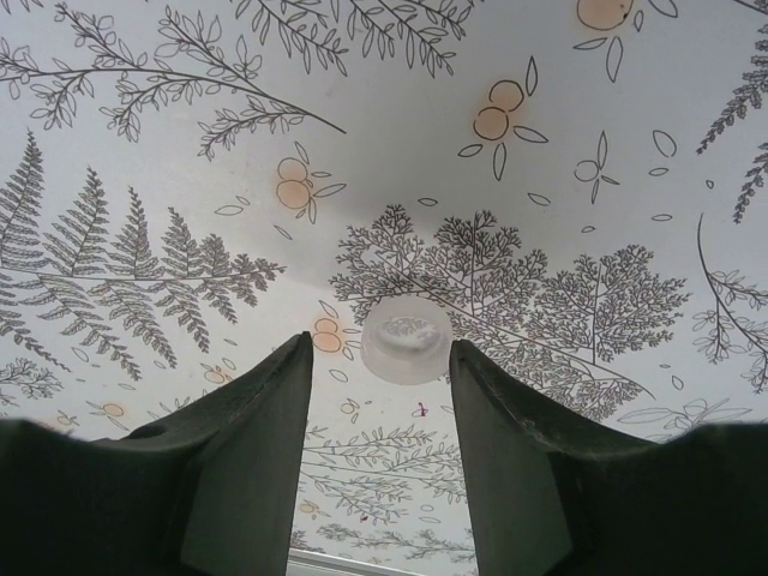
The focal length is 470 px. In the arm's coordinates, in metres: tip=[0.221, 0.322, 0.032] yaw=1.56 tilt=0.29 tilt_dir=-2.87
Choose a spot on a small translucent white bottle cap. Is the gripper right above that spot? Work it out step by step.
Small translucent white bottle cap: at (406, 340)
Where the gripper would land: (386, 306)
Gap right in the image ≈ 0.007 m
Gap up in the image ≈ -0.015 m
Image right, in the arm's axes = (cos(yaw), sin(yaw)) = (cos(1.56), sin(1.56)) = (0.011, 1.000)
Image up, in the arm's axes = (-sin(yaw), cos(yaw)) = (-1.000, 0.011)
Move = gap right * image right + gap up * image up = 0.007 * (0.011, 1.000) + (-0.015) * (-1.000, 0.011) = (0.015, 0.007) m
Goal = tip + move = (0.221, 0.322) + (0.015, 0.007) = (0.236, 0.329) m
Distance to move = sqrt(0.015^2 + 0.007^2) = 0.017 m
Lined up (within 0.02 m)? 0.017 < 0.02, so yes
